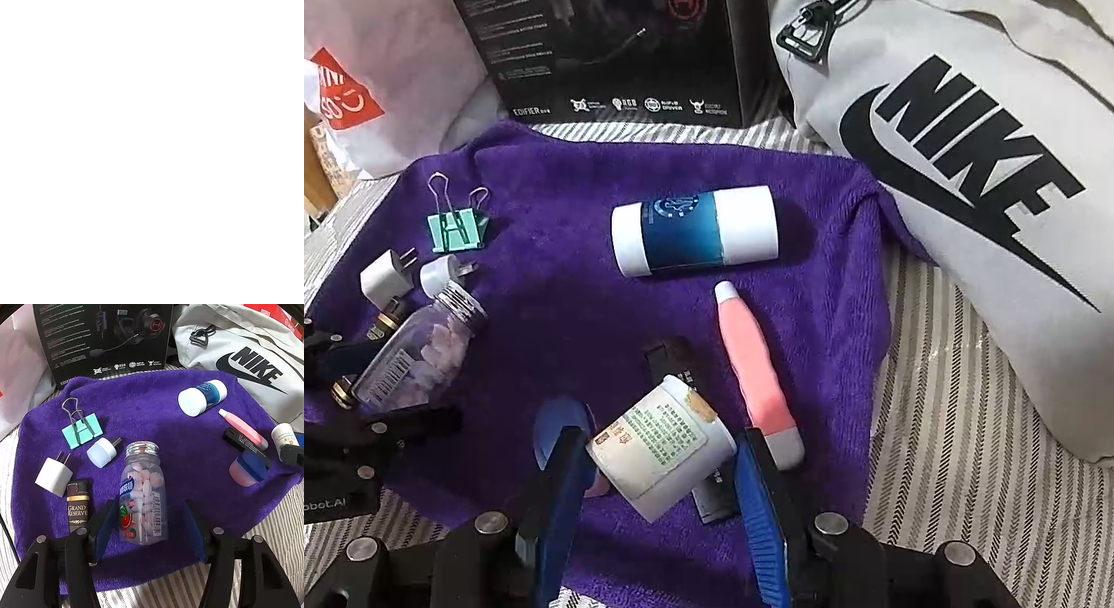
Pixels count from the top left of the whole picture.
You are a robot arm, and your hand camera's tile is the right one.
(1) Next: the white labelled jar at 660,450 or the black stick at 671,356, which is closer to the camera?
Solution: the white labelled jar
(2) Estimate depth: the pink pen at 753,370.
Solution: ~17.1 centimetres
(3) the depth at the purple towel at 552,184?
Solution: ~26.2 centimetres
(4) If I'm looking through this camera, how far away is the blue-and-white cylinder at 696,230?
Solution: ~19.1 centimetres
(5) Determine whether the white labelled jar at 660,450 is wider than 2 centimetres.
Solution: yes
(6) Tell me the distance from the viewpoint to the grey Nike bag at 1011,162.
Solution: ~11.0 centimetres
